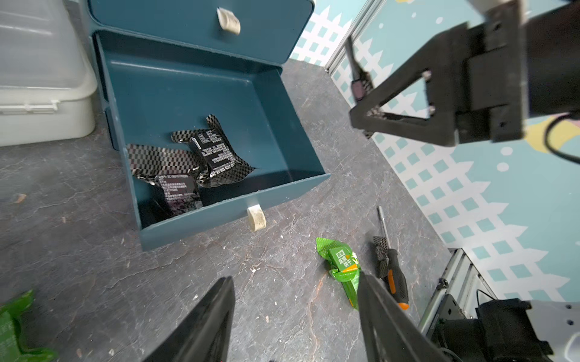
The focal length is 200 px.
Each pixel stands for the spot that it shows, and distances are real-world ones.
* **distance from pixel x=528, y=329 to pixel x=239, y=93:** 20.2 inches.
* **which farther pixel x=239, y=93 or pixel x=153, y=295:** Pixel x=239, y=93.
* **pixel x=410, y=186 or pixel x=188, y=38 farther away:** Pixel x=410, y=186.
